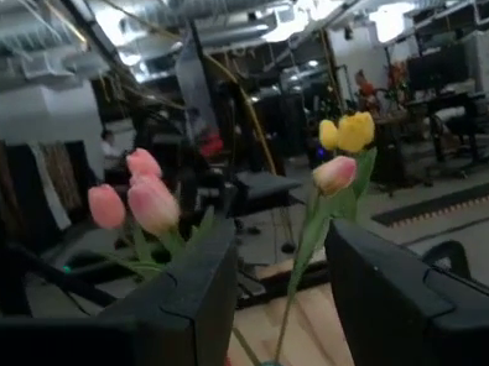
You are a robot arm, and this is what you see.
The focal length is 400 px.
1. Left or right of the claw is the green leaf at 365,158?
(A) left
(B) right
B
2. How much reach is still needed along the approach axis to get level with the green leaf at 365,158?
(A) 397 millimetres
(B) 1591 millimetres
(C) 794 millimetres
A
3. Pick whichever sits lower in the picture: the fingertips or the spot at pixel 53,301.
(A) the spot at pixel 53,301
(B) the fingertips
A
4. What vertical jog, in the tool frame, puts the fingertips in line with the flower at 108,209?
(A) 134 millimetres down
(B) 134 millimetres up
A
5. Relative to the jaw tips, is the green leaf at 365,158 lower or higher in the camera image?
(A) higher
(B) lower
A
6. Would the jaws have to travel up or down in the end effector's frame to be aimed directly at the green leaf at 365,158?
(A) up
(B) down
B
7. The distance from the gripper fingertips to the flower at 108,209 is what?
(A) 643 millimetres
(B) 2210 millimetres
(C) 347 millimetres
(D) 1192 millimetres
C
